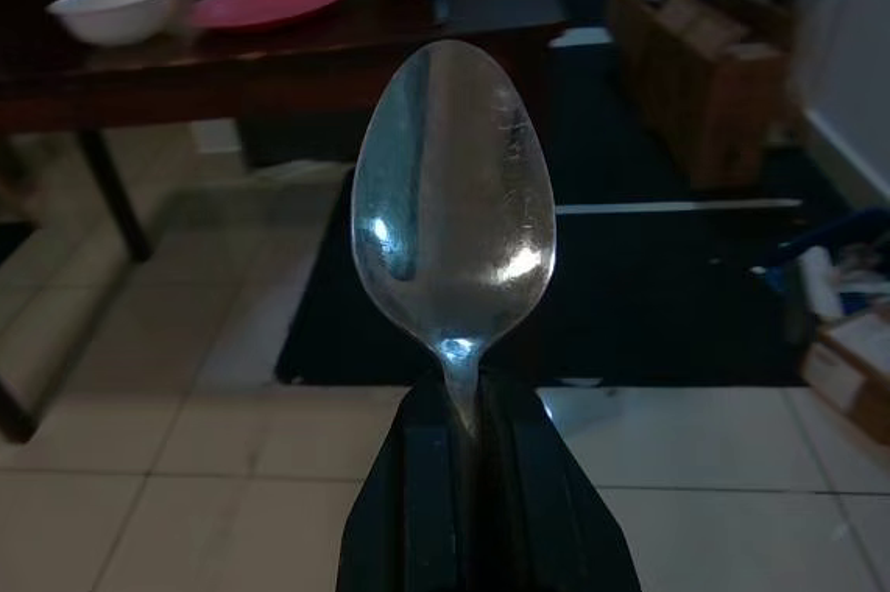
Let me know whether the spoon exceeds 5.8 cm in width.
No
distance from camera to the spoon, in cm? No need to be exact.
12 cm
